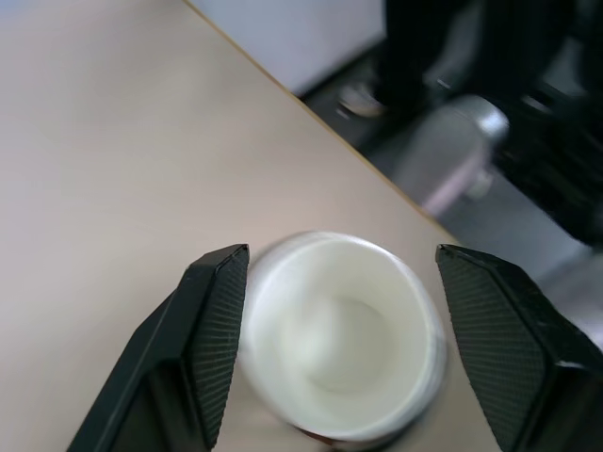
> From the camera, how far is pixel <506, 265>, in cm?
about 8.1 cm
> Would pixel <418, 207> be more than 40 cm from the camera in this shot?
nope
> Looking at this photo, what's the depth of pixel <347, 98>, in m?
about 1.037 m
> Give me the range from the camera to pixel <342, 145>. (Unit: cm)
about 32.9 cm
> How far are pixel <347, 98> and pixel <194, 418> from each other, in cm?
about 105.9 cm
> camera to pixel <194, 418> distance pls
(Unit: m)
about 0.066 m
